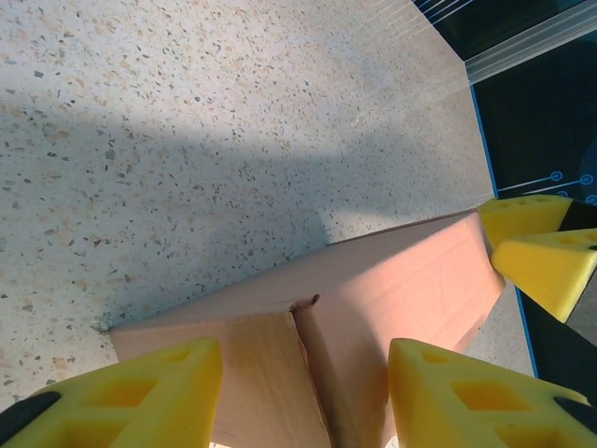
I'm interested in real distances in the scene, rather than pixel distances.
A straight line from point (541, 375) to point (349, 150) would be 585 mm long.
From the lens, point (377, 17) is about 419 mm away.
Point (541, 375) sits 618 mm from the camera.
From the lens, point (544, 252) is about 160 mm away.
When point (349, 150) and point (551, 253) are compared by camera distance, the farther is point (349, 150).
The scene depth at point (350, 329) is 88 mm.
